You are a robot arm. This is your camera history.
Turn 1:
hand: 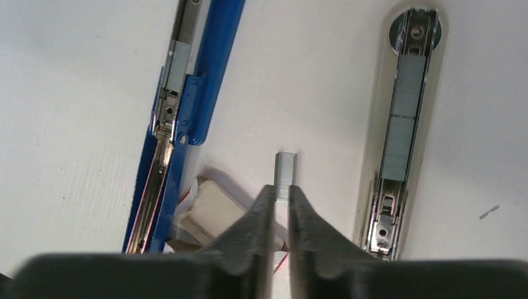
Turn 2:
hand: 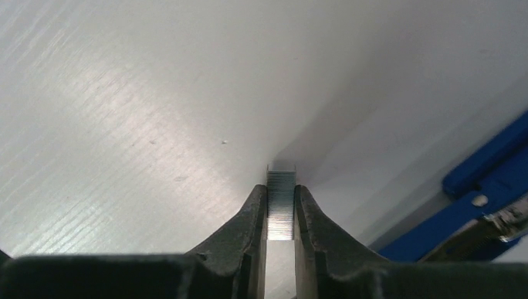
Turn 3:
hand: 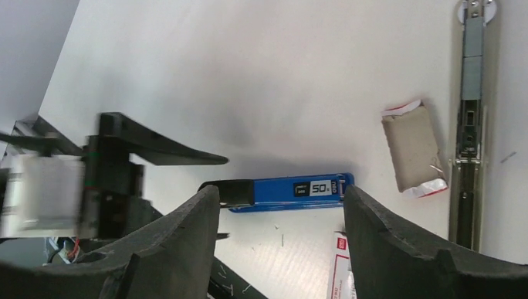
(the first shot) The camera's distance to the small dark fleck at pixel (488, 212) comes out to 7.3 inches.
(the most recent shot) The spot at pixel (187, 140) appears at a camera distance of 17.4 inches.
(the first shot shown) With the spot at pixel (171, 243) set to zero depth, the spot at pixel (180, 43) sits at -1.6 inches.
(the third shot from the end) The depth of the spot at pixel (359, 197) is 8.2 inches.
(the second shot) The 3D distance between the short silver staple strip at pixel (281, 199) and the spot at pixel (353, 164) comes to 1.5 inches.
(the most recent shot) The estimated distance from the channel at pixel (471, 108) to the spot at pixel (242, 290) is 11.2 inches.
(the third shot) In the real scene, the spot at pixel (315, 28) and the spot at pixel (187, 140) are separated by 8.4 inches, point to point.
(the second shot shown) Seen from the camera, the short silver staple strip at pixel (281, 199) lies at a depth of 5.7 inches.
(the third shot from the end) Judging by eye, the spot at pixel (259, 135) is 8.8 inches from the camera.
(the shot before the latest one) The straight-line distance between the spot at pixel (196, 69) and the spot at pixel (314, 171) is 2.7 inches.
